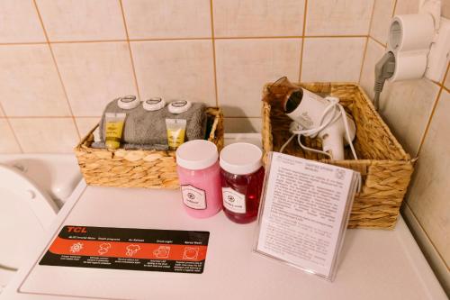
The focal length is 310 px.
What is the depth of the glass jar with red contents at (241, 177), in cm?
55.6
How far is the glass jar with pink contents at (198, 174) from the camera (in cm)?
58.0
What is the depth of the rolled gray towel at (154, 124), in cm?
67.6
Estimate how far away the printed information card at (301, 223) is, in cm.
48.9
